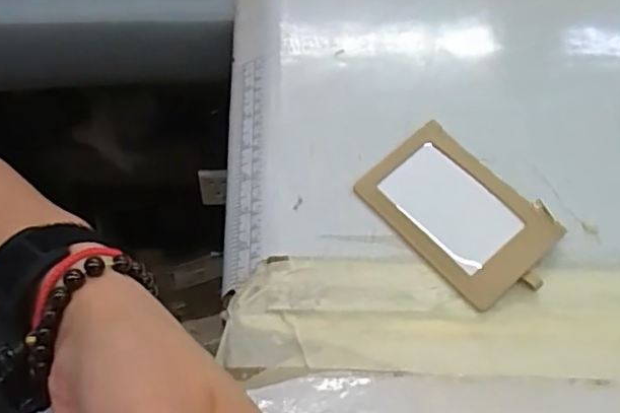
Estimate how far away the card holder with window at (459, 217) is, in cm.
38.2
